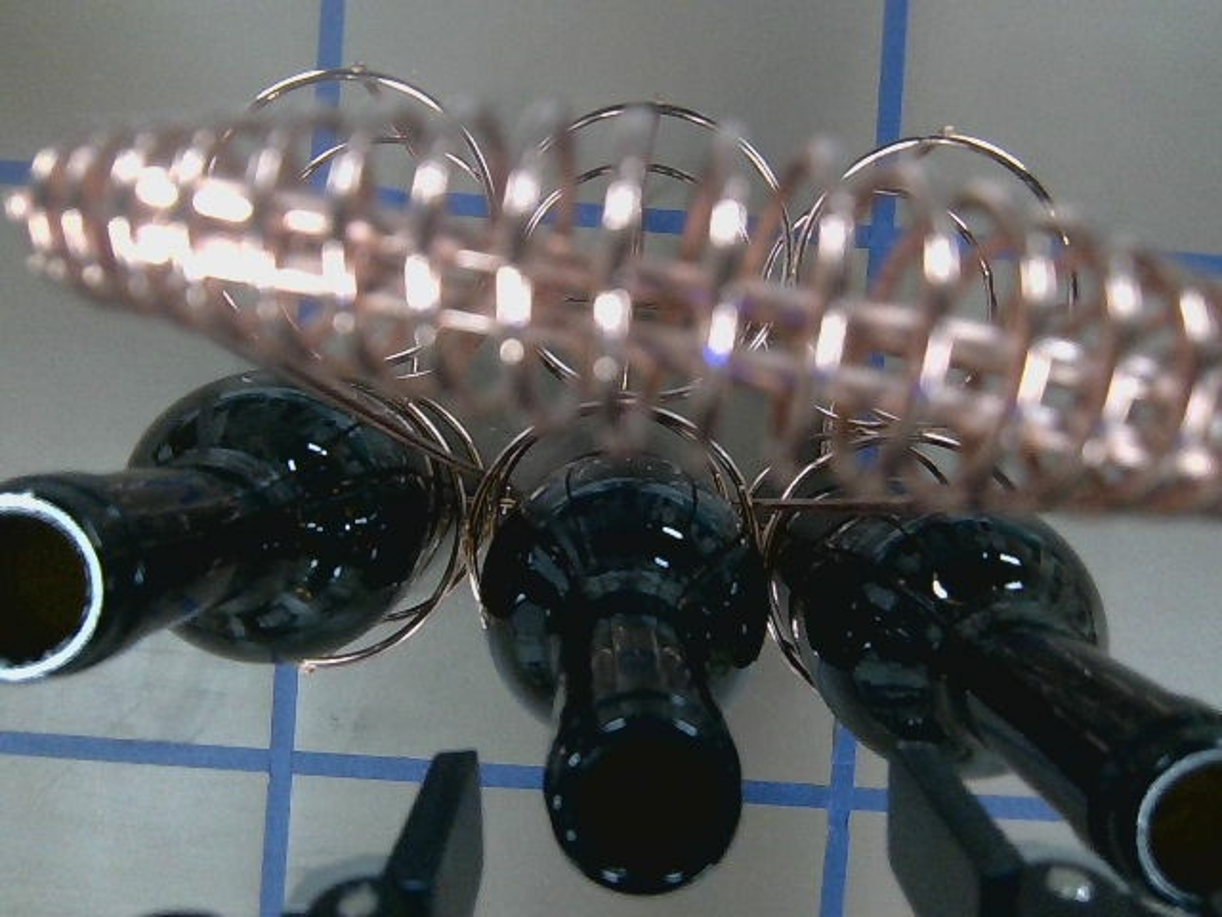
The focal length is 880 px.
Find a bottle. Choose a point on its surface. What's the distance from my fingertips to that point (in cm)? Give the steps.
Where the fingertips would meet: pixel (682, 785), depth ≈ 16.0 cm
Bottle: pixel (264, 524), depth ≈ 16.8 cm
Ahead = object depth − fingertip depth = 16.8 − 16.0 = 0.8 cm
Right of the fingertips ≈ -7.9 cm
Down from the fingertips ≈ -4.6 cm
Straight-line distance = √(ahead² + right² + down²) = √(0.8² + (-7.9)² + (-4.6)²) = 9.2 cm
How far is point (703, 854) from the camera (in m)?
0.121
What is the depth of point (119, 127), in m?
0.364
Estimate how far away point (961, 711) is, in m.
0.183
